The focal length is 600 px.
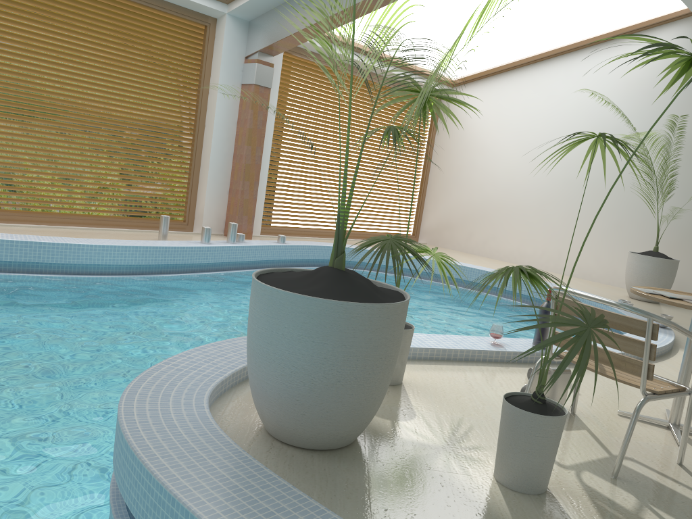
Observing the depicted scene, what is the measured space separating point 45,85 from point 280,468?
6.66 metres

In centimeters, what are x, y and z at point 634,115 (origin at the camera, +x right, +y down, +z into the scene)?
(461, -230, 955)

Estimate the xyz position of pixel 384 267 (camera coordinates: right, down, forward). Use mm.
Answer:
(592, 120, 9285)

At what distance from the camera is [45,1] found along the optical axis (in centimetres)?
705

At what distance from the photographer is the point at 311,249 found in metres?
8.63

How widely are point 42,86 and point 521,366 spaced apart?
6.40 meters

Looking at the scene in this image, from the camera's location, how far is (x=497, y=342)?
431 cm

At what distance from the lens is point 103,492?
2.34 metres

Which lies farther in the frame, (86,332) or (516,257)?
(516,257)

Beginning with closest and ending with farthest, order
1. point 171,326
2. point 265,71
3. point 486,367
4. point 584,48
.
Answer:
point 486,367 → point 171,326 → point 265,71 → point 584,48

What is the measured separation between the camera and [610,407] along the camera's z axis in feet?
11.5

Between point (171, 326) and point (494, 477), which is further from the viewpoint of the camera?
point (171, 326)

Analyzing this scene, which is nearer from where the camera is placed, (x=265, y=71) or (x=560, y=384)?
(x=560, y=384)

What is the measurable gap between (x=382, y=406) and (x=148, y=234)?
568cm

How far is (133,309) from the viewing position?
5046mm

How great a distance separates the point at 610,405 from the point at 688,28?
25.8ft

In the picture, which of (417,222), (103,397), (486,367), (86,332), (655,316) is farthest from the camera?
(417,222)

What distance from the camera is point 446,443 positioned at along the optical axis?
265 cm

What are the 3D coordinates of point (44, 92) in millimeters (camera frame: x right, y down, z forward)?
(-3635, -2011, 7236)

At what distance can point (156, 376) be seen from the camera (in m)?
2.71

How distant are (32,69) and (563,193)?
822cm

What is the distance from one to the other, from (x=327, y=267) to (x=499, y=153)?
948cm

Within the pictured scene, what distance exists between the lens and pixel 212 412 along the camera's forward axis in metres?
2.61
